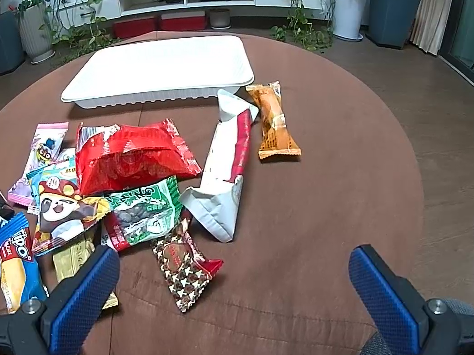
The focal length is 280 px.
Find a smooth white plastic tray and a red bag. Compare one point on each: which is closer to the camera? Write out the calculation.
Smooth white plastic tray: at (185, 66), depth ≈ 39.7 cm
Red bag: at (117, 157), depth ≈ 21.3 cm
Compare the depths: 21.3 < 39.7
Answer: red bag
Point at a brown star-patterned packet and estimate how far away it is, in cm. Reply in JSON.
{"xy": [185, 267], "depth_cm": 17.0}
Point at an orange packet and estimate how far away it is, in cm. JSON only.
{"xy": [266, 95], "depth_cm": 29.2}
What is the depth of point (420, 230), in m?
0.194
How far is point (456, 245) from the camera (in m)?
0.705
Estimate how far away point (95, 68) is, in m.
0.396
